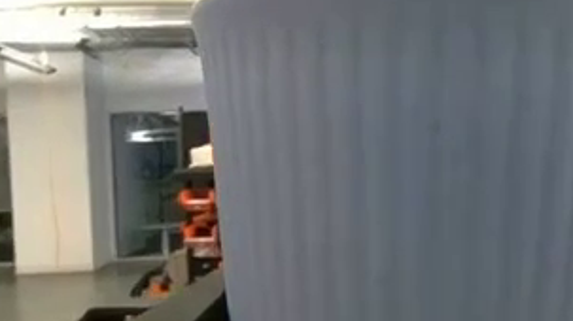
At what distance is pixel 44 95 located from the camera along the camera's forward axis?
5.876 m

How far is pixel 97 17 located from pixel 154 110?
94.3cm

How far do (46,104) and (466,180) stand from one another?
6.215 metres

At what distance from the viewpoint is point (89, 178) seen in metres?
5.829

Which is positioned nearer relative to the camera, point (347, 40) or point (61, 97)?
point (347, 40)

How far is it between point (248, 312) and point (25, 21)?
632.5 cm

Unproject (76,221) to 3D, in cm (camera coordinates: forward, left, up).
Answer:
(584.0, 188.1, -57.1)

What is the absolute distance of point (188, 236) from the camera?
2.346 metres

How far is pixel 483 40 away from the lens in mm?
61

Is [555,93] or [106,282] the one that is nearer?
[555,93]

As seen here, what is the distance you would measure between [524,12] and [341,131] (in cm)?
2.3

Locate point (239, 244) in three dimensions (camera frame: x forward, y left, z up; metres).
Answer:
(0.083, 0.006, -0.011)

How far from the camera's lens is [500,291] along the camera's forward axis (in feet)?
0.216

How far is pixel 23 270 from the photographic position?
5899 millimetres

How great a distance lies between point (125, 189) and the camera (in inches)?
231.74

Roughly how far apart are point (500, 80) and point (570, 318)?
30 millimetres

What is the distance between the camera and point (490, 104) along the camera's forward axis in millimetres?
62

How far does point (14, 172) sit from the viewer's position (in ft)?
19.272

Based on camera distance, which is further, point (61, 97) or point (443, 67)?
point (61, 97)

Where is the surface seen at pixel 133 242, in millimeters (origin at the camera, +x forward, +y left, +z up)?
(5884, 1394, -774)

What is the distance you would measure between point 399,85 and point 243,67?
2.1cm
